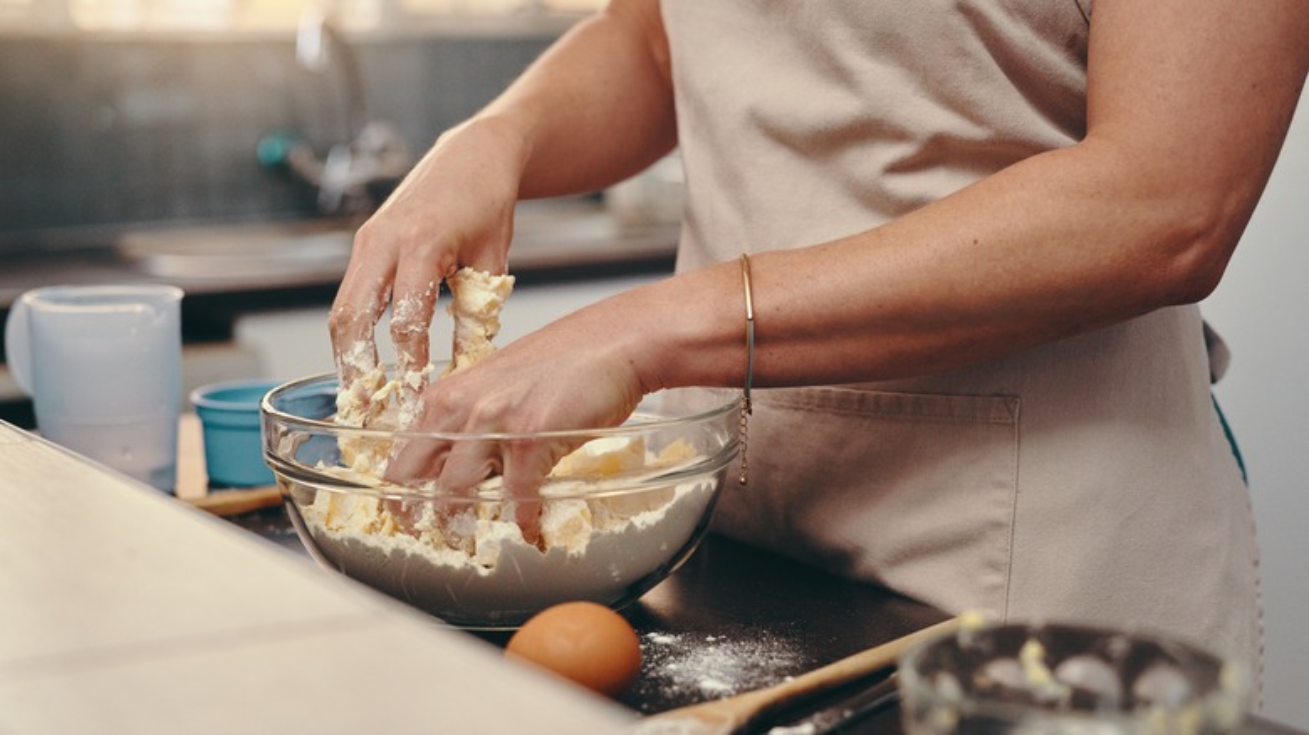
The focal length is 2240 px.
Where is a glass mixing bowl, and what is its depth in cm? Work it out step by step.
Pixel: (484, 526)
Opposite edges: (289, 509), (712, 505)
Span in the image = sqrt((712 - 289)^2 + (509 - 505)^2) = 423 px
True span: about 20.1 cm
Depth = focal length * true span / span in the image = 2240 * 20.1 / 423 = 106.4 cm
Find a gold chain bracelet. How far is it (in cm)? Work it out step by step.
Pixel: (747, 364)
Opposite edges: (744, 484), (749, 257)
Span in the image = sqrt((749 - 744)^2 + (484 - 257)^2) = 227 px
True span: about 11.3 cm
Depth = focal length * true span / span in the image = 2240 * 11.3 / 227 = 111.5 cm
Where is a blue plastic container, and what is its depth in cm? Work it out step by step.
Pixel: (234, 432)
Opposite edges: (229, 381), (239, 485)
Span in the image = sqrt((239 - 229)^2 + (485 - 381)^2) = 104 px
True span: about 6.3 cm
Depth = focal length * true span / span in the image = 2240 * 6.3 / 104 = 135.7 cm
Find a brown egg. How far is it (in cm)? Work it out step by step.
Pixel: (581, 645)
Opposite edges: (519, 630), (640, 660)
Span in the image = sqrt((640 - 519)^2 + (660 - 630)^2) = 125 px
True span: about 5.3 cm
Depth = focal length * true span / span in the image = 2240 * 5.3 / 125 = 95.0 cm
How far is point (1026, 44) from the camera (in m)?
1.16
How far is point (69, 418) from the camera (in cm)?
136.3
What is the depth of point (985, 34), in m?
1.17
